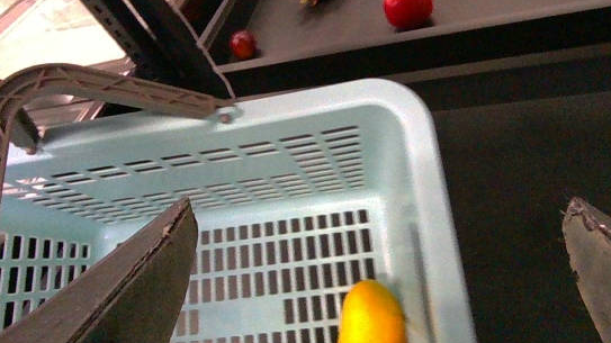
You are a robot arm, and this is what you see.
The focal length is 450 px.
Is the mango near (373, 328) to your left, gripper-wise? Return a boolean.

False

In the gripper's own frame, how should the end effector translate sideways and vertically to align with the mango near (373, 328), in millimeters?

Go 21 mm right and 232 mm down.

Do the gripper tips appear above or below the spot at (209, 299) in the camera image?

In the camera image, the gripper tips are above the spot at (209, 299).

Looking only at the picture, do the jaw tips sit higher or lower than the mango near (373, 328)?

In the picture, the jaw tips appear higher than the mango near (373, 328).

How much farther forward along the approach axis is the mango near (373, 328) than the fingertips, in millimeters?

Around 125 mm forward.

